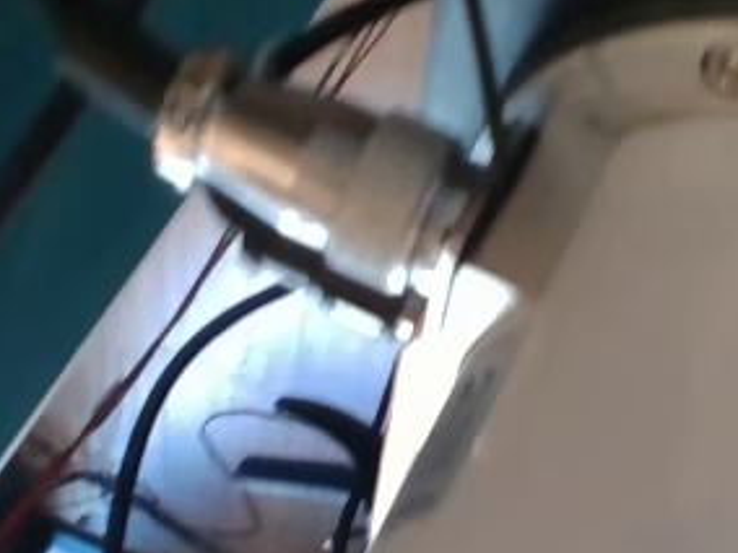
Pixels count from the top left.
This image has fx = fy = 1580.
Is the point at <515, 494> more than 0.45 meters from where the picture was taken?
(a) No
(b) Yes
a
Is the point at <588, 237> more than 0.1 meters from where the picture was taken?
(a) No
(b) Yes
b
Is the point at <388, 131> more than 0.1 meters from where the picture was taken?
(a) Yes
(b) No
a
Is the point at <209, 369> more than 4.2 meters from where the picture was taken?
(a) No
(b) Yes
a
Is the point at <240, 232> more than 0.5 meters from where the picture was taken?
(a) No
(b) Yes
a
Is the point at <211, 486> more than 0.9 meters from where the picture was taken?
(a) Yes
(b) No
a
